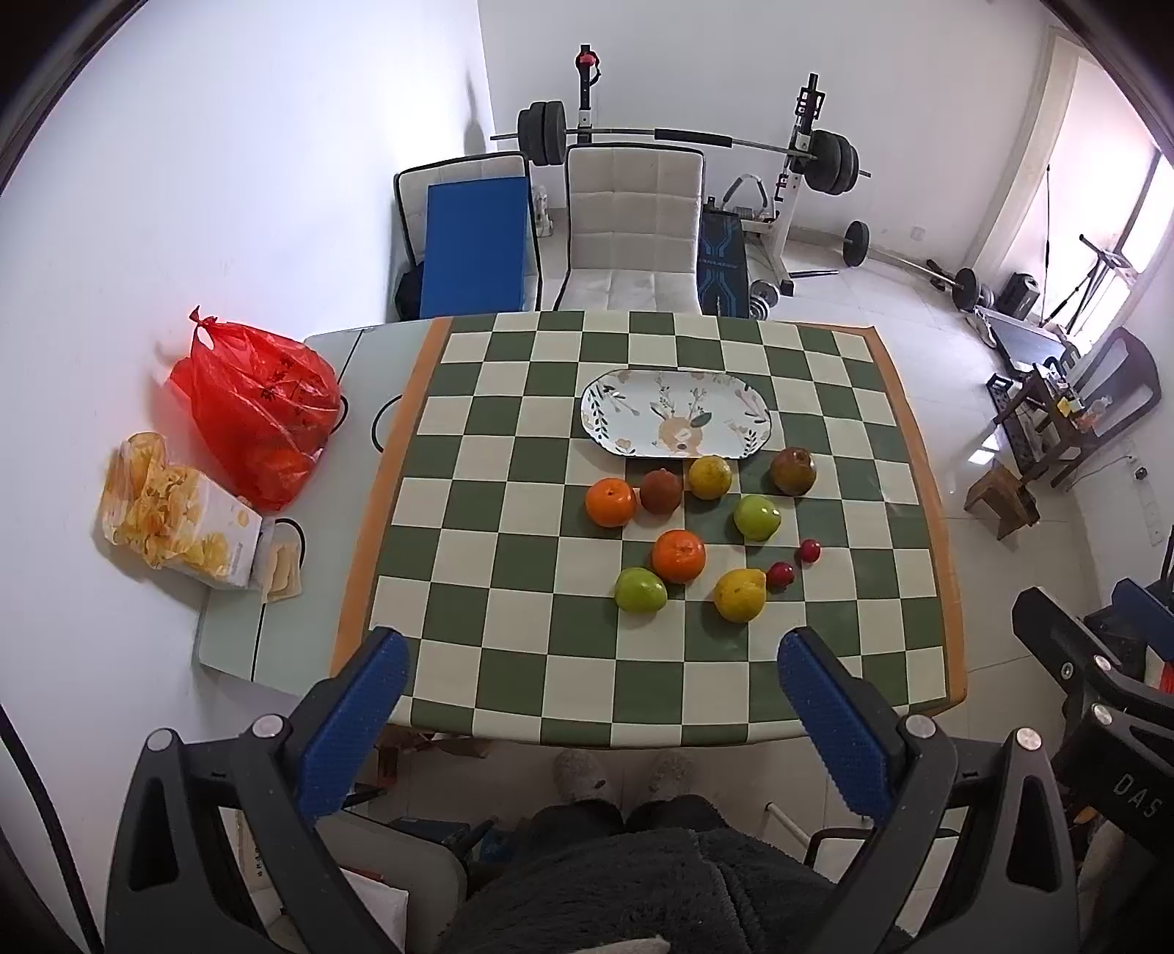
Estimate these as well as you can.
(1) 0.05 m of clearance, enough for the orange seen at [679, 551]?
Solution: no
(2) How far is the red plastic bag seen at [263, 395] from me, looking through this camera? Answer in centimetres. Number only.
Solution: 50.1
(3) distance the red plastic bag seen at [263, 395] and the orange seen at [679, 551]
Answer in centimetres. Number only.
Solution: 60.0
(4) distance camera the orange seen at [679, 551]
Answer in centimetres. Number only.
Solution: 50.1
